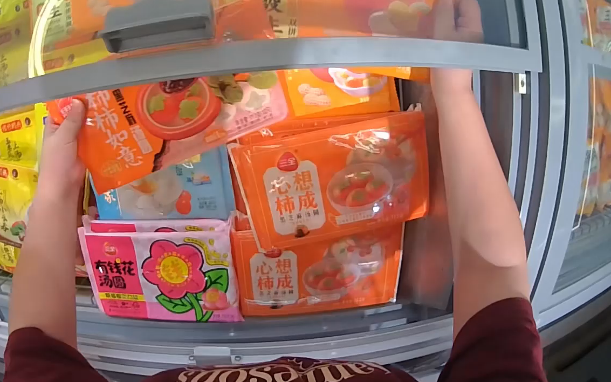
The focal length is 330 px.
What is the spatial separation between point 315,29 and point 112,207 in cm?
41.6

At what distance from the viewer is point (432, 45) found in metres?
0.236

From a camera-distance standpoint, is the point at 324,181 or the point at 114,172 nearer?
the point at 114,172

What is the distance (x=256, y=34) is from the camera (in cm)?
31.2

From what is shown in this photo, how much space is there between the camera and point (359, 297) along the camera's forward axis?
21.10 inches

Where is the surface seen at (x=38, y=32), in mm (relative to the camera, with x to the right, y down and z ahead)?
(-386, -234, 332)

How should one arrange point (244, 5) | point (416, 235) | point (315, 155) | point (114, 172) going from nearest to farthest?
1. point (244, 5)
2. point (114, 172)
3. point (315, 155)
4. point (416, 235)

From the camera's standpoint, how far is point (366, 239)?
1.641 feet

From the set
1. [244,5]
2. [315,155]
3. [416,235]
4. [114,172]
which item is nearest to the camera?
[244,5]

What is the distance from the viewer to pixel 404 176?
452 mm

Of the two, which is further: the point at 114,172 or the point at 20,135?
the point at 20,135

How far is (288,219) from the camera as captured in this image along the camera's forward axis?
17.99 inches

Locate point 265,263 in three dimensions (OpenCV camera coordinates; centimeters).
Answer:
(-5.9, 11.1, 50.1)

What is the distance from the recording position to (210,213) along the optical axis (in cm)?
50.3

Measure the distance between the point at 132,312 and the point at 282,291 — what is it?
26.3 cm

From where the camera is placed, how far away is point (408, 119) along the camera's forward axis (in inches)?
17.01

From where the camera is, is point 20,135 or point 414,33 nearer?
point 414,33

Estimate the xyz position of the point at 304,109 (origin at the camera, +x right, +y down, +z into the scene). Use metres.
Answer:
(0.000, -0.113, 0.459)

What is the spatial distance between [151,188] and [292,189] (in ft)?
0.730

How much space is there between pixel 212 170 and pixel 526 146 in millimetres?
418

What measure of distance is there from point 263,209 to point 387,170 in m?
0.178

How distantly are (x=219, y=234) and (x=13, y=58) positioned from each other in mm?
523

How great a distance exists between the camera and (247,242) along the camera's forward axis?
500 millimetres
